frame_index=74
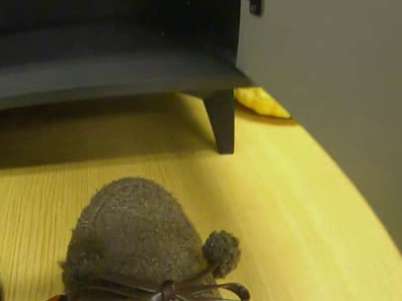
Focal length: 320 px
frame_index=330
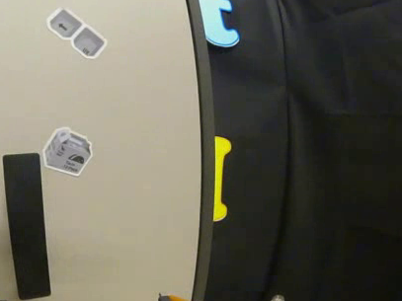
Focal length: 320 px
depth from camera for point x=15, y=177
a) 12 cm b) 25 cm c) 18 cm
b
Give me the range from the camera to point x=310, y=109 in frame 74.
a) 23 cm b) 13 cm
a
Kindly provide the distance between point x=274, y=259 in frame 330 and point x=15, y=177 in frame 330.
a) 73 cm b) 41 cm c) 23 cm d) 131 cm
d
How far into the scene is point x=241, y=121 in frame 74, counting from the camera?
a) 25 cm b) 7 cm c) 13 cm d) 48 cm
d
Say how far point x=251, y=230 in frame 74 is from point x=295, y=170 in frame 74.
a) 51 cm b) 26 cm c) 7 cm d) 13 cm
d
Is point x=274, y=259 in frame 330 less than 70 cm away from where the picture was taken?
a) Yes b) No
b
